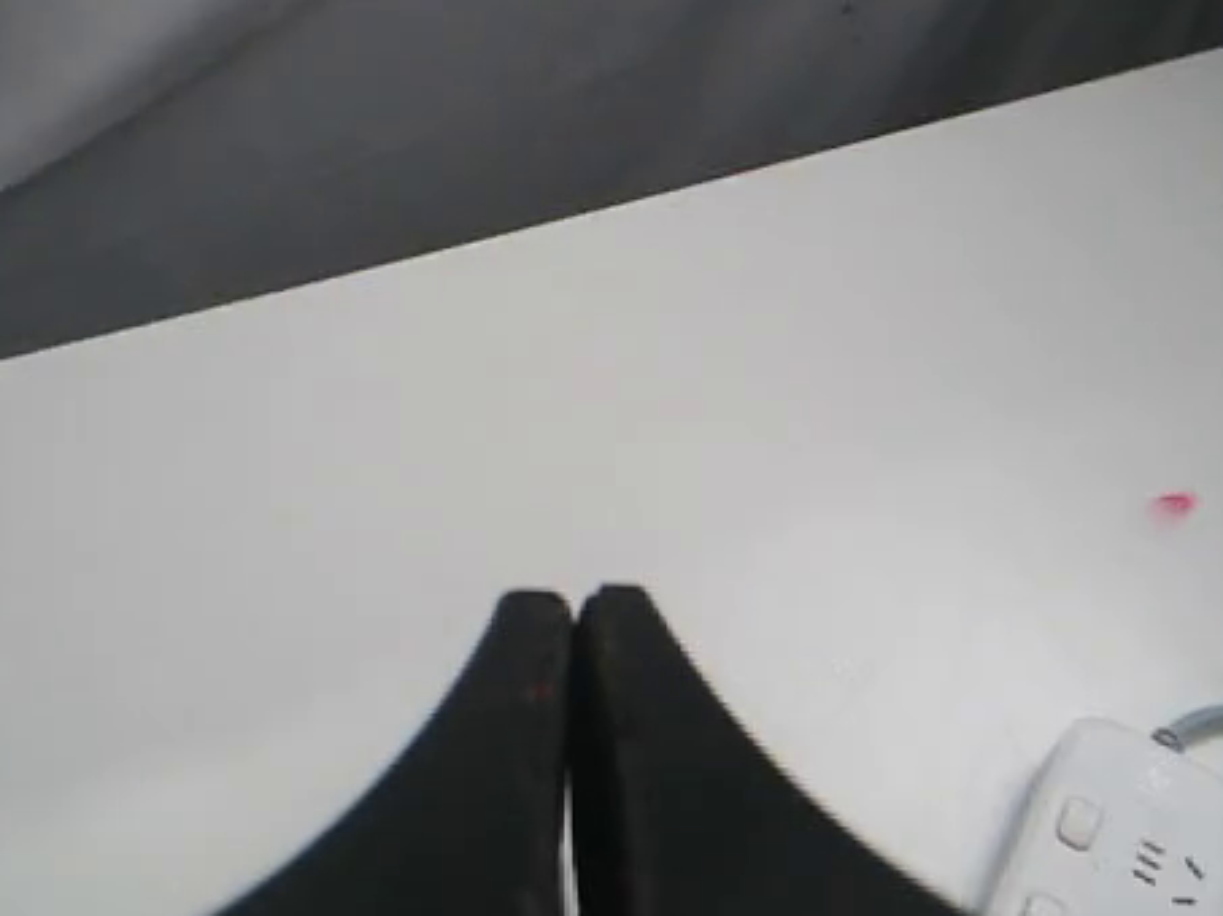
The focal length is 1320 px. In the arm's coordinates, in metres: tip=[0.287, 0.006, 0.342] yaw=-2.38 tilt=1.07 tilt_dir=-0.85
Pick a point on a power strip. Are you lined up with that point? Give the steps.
Power strip: at (1113, 863)
Going straight down, the gripper lands: below the image
Offset right in the image ≈ 0.222 m
Offset up in the image ≈ 0.131 m
Image right, in the arm's axes = (cos(yaw), sin(yaw)) = (cos(-2.38), sin(-2.38)) = (-0.724, -0.690)
Image up, in the arm's axes = (-sin(yaw), cos(yaw)) = (0.690, -0.724)
Move = offset right × image right + offset up × image up = 0.222 × (-0.724, -0.690) + 0.131 × (0.690, -0.724) = (-0.070, -0.248) m
Goal = tip + move = (0.287, 0.006) + (-0.070, -0.248) = (0.217, -0.242) m
Distance to move = √((-0.070)² + (-0.248)²) = 0.258 m
Lined up (within 0.02 m)? 0.258 ≥ 0.02, so no
